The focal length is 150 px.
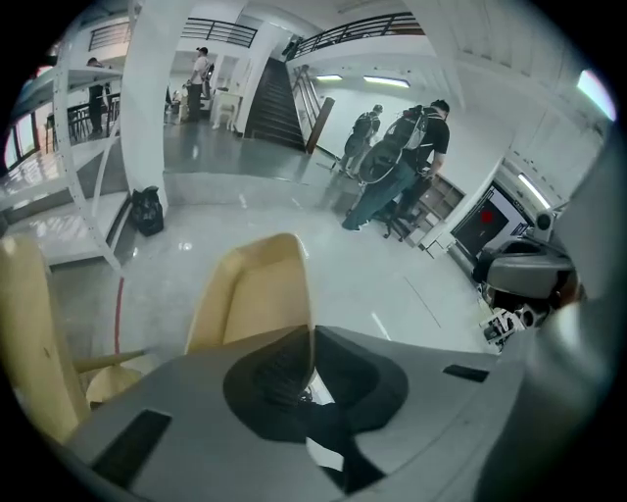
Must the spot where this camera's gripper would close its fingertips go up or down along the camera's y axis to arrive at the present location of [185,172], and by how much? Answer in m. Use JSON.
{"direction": "up", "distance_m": 0.645}

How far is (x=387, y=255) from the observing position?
175.8 cm

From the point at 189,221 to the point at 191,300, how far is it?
64.8cm

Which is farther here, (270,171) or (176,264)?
(270,171)

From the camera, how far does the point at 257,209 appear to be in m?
1.339

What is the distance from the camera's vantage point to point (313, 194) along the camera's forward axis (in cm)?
163.3

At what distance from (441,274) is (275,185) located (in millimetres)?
3100

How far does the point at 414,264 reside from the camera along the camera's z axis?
1.962 meters

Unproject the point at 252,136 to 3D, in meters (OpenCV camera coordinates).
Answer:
(-1.108, -2.060, 2.200)

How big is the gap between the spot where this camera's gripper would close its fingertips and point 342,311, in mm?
939

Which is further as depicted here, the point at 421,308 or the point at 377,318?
the point at 421,308

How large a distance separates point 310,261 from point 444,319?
1817mm

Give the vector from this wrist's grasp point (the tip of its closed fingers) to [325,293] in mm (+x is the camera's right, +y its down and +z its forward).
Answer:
(81, 256, 890)

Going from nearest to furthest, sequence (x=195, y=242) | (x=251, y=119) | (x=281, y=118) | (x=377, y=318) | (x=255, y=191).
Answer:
(x=195, y=242) < (x=377, y=318) < (x=255, y=191) < (x=251, y=119) < (x=281, y=118)

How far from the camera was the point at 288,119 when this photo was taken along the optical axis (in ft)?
9.110

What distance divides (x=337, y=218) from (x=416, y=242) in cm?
160.2

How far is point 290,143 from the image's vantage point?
2.747m

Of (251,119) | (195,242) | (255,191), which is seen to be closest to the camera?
(195,242)

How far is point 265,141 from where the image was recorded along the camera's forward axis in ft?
7.812

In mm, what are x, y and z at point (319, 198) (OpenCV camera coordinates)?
(83, -613, 1722)

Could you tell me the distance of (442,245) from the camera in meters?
2.429

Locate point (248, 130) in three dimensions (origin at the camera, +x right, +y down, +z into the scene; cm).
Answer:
(-114.5, -210.4, 207.8)

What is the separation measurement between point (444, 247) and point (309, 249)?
2932mm

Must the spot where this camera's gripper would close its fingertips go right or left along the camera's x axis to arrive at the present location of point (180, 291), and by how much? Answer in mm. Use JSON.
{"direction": "left", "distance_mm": 706}

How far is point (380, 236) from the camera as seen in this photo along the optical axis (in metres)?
2.062

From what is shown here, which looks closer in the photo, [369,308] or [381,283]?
[369,308]

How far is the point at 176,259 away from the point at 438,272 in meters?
3.488
